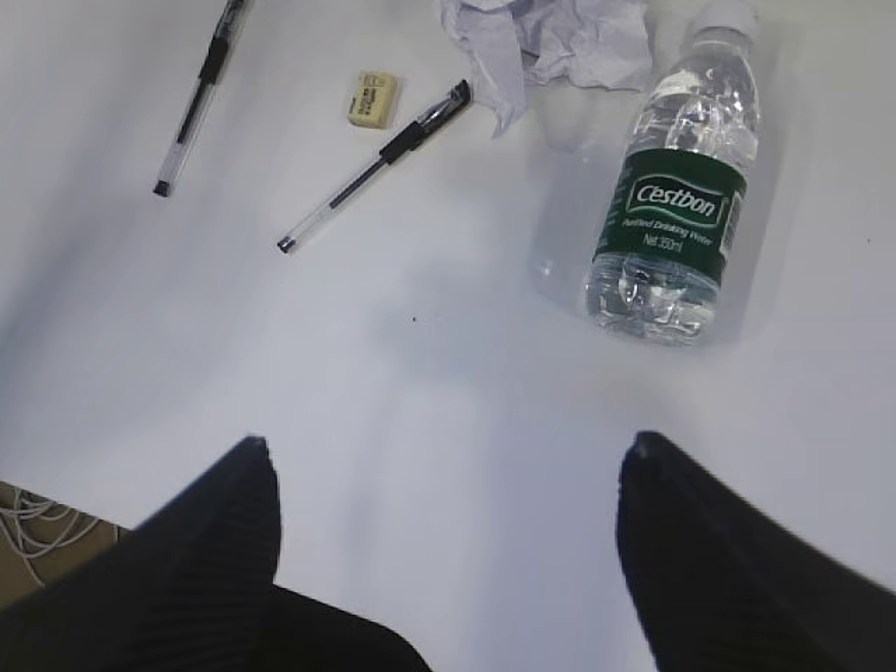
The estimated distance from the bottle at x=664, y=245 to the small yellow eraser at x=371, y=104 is 20.4 centimeters.
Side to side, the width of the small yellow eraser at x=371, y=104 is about 2.3 centimeters.
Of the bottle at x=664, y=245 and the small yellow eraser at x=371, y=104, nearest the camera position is the bottle.
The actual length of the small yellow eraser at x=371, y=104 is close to 3.5 centimeters.
